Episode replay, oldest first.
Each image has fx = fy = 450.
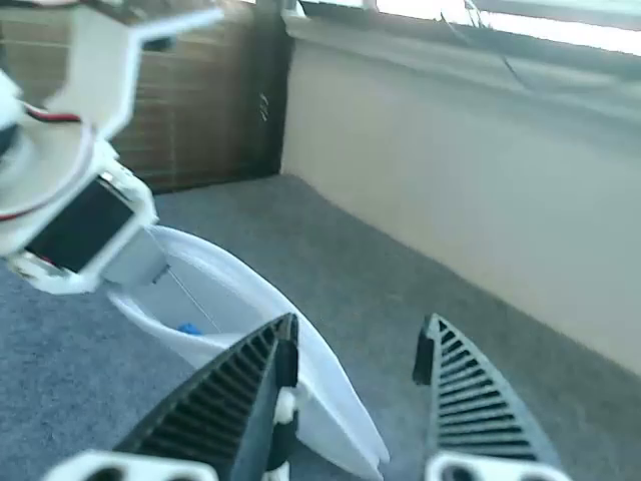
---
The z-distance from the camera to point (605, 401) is 41.4cm.
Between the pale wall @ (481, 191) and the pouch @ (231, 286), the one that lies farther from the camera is the pale wall.
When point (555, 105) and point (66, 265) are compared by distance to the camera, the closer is point (66, 265).
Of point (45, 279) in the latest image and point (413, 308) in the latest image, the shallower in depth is point (45, 279) in the latest image.
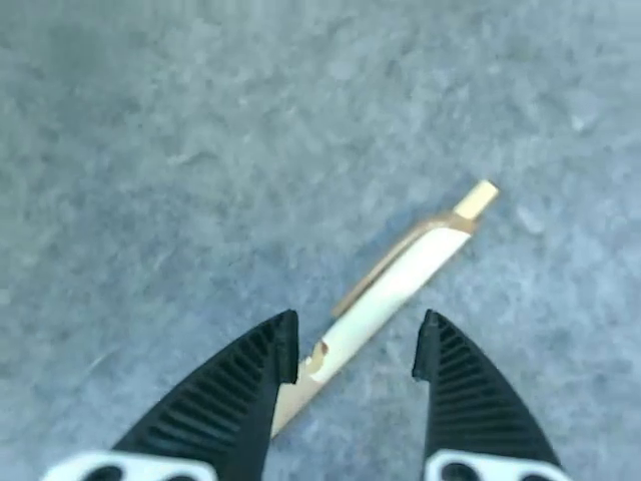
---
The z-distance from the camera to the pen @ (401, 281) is 13.3cm.
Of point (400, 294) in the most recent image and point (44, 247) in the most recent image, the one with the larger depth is point (44, 247) in the most recent image.
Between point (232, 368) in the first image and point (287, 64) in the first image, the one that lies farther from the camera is point (287, 64) in the first image.
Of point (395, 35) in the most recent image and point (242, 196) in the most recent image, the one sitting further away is point (242, 196) in the most recent image.
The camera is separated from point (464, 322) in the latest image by 13.8cm.
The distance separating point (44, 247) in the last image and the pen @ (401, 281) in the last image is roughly 13.2cm.
